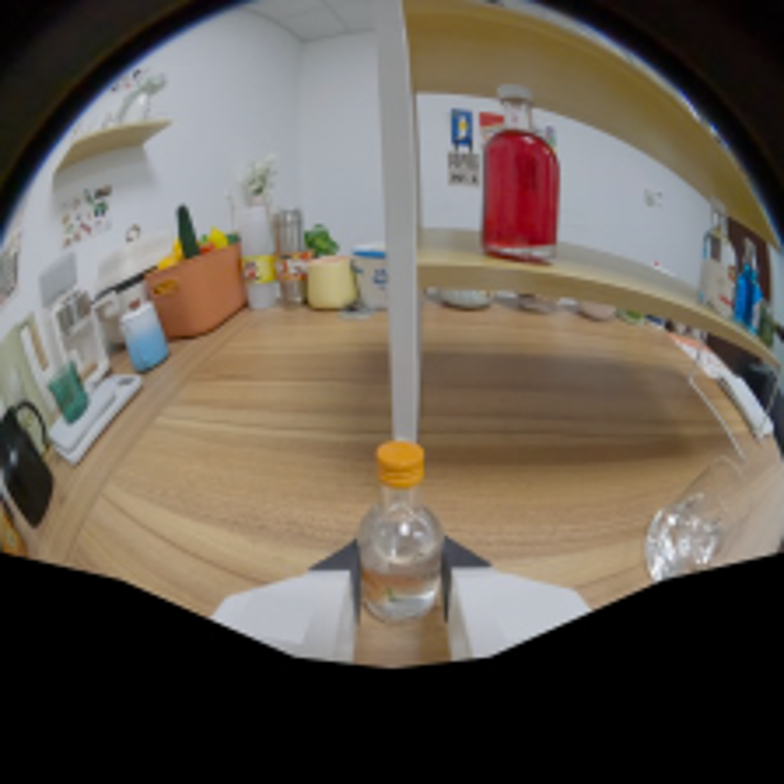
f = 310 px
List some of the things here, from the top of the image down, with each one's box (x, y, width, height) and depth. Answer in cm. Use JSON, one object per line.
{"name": "red liquid glass bottle", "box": [483, 84, 77, 178], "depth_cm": 9.6}
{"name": "wooden shelf", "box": [416, 231, 364, 137], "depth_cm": 12.6}
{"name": "blue white cup", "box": [350, 242, 38, 66], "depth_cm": 46.7}
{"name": "orange basket", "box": [144, 245, 104, 95], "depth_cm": 44.0}
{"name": "yellow ceramic mug", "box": [308, 256, 49, 52], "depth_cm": 50.2}
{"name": "blue white cup", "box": [119, 301, 49, 70], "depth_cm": 37.3}

